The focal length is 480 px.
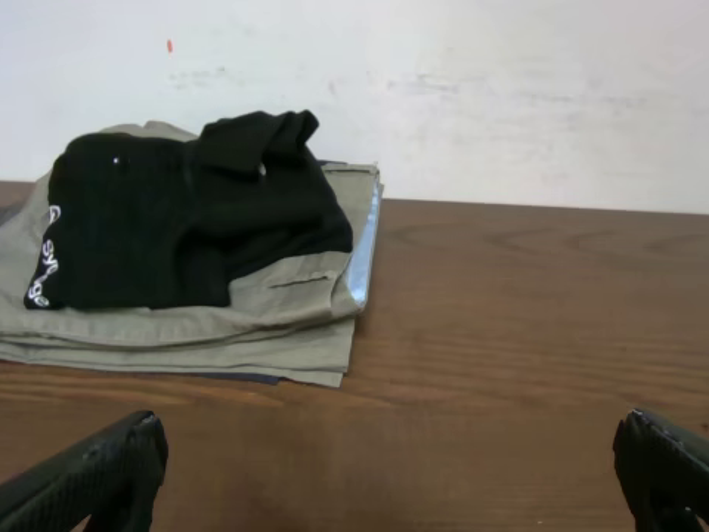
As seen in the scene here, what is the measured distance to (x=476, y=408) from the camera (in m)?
0.319

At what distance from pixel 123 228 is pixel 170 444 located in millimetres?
153

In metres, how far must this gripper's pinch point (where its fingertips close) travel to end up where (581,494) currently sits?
0.233

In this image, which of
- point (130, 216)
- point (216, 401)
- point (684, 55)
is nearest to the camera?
point (216, 401)

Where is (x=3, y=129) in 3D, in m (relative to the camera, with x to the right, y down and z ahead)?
(-0.404, -0.158, 0.584)

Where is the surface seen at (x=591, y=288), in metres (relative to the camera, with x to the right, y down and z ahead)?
(0.232, 0.022, 0.451)

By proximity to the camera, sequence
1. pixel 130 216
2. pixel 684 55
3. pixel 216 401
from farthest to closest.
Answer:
pixel 684 55
pixel 130 216
pixel 216 401

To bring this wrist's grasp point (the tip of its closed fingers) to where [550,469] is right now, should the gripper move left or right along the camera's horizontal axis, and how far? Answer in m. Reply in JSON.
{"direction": "right", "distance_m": 0.111}

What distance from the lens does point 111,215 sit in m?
0.356

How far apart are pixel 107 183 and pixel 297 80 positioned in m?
0.251

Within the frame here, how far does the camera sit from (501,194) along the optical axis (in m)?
0.599

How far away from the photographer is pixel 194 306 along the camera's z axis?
1.077 ft

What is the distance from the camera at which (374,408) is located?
1.039ft

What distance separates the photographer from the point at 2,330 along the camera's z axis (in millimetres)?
320

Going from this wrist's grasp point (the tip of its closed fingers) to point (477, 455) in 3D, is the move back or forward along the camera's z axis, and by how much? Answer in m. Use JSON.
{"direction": "forward", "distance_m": 0.192}

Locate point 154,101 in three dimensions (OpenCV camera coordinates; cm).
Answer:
(-22.4, -18.6, 55.8)

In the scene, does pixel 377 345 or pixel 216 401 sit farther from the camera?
pixel 377 345

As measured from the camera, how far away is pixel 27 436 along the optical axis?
0.293 meters

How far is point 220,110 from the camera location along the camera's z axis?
1.831 ft

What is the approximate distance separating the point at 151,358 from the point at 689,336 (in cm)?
43.2

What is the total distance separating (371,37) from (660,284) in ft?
1.300

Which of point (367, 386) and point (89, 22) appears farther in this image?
point (89, 22)

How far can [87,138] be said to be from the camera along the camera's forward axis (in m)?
0.393

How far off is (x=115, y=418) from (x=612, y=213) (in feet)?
1.957

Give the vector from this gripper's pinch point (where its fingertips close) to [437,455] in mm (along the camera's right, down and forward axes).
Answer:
(44, 81, 191)

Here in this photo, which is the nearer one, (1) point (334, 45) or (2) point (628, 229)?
(1) point (334, 45)

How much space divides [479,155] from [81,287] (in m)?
0.437
